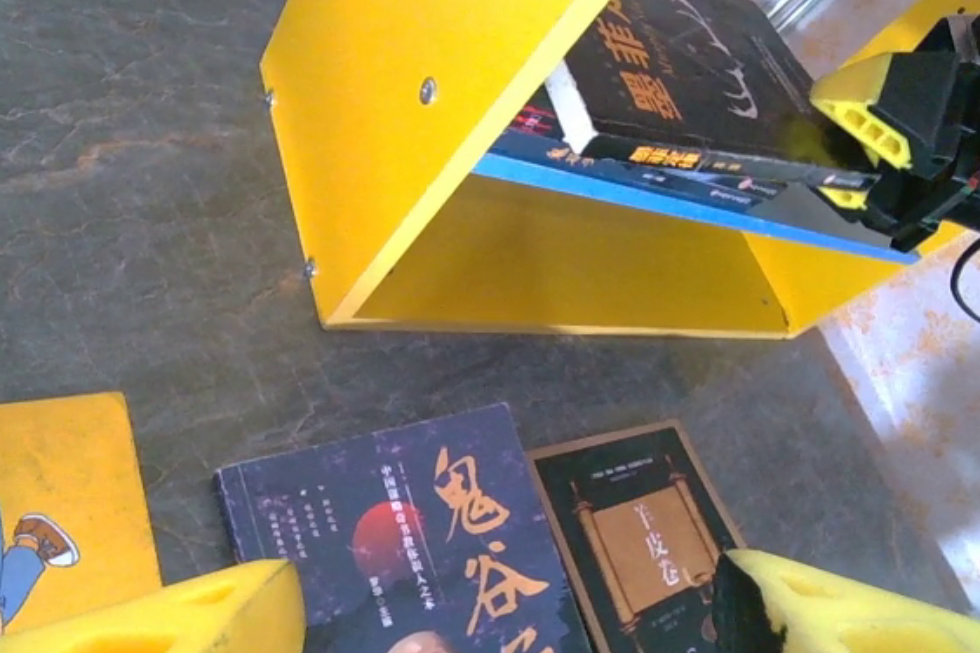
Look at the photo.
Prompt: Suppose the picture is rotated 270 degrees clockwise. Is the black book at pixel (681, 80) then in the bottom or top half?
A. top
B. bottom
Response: A

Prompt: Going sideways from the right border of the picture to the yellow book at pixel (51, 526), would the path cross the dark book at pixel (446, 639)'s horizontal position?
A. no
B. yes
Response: B

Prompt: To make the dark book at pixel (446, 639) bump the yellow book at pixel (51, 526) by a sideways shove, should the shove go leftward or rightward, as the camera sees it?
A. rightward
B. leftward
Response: B

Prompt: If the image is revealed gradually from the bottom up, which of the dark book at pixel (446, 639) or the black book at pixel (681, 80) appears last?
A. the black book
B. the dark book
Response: A

